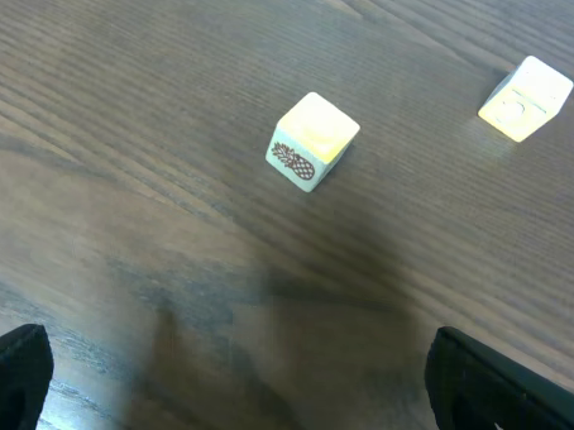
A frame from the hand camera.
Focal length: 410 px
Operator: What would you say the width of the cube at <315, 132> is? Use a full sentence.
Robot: The estimated width of the cube at <315, 132> is 4.0 cm.
